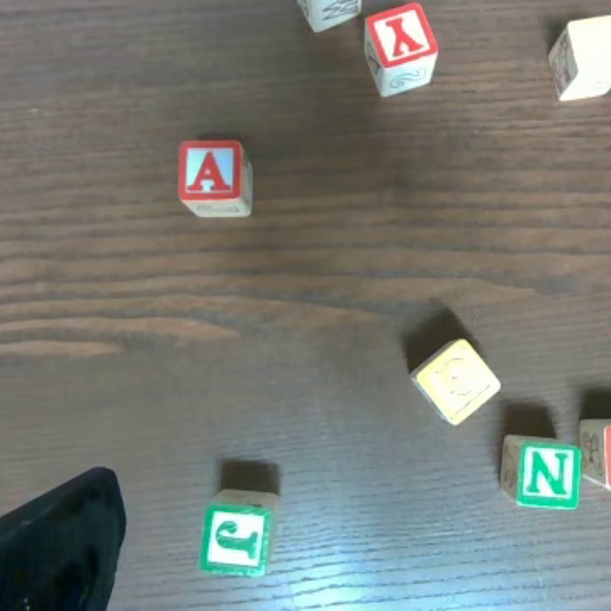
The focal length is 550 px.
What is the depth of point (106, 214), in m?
0.29
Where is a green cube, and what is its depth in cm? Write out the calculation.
Location: (538, 469)
Edges: (501, 469), (578, 475)
Size in pixels = sqrt((578 - 501)^2 + (475 - 469)^2) = 77 px
Physical size ≈ 3.7 cm
Distance = focal length * physical size / size in pixels = 550 * 3.7 / 77 = 26.4 cm
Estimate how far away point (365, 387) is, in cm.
28.9
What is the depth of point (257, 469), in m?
0.28
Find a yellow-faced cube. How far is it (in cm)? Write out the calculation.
Location: (455, 381)
Edges: (435, 355), (478, 407)
Size in pixels = sqrt((478 - 435)^2 + (407 - 355)^2) = 67 px
Physical size ≈ 3.2 cm
Distance = focal length * physical size / size in pixels = 550 * 3.2 / 67 = 26.3 cm
